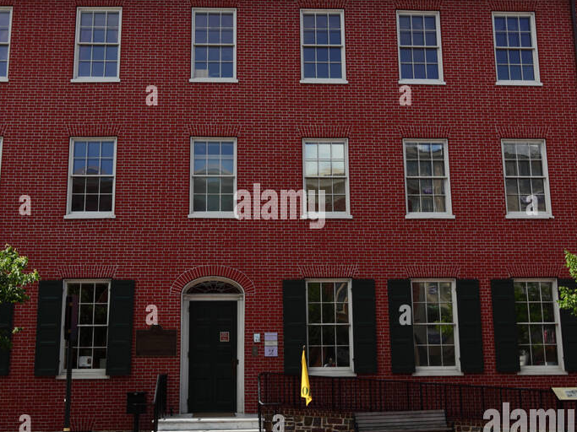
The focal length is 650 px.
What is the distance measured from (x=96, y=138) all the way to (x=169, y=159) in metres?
1.89

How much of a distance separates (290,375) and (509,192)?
726 cm

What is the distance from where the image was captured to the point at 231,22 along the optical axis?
17.1m

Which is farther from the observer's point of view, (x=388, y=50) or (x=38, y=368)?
(x=388, y=50)

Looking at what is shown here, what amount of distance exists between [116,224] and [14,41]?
5477mm

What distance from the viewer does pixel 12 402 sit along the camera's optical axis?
566 inches

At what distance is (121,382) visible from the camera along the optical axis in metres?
14.6

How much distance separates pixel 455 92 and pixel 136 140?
826 cm

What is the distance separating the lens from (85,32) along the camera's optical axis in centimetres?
1673

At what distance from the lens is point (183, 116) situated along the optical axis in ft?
53.4

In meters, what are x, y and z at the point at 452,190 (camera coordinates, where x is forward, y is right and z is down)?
(16.31, 4.11, -0.64)

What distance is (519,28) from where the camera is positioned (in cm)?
1768

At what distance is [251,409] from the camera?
47.6 ft

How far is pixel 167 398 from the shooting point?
1446cm

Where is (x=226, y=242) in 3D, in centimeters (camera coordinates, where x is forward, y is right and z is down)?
(1554, -149, 65)

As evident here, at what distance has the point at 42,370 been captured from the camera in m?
14.5

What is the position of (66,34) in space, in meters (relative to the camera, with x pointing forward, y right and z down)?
(16.58, -5.65, -4.61)

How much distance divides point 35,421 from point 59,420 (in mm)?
523

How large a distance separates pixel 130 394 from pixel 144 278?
2.67 m
